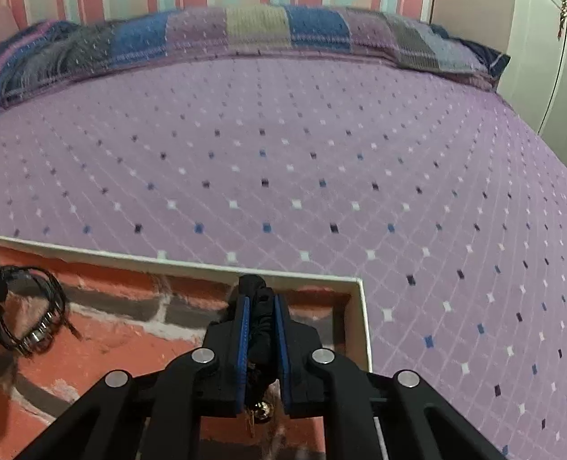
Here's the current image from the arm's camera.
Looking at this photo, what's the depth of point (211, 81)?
463 mm
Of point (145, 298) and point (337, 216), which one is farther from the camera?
point (337, 216)
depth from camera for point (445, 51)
701 mm
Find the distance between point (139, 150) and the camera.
285 mm
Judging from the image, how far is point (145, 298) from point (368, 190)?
214 mm
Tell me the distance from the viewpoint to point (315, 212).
233 mm
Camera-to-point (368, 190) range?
259 mm
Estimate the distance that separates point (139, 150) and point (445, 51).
1004 mm
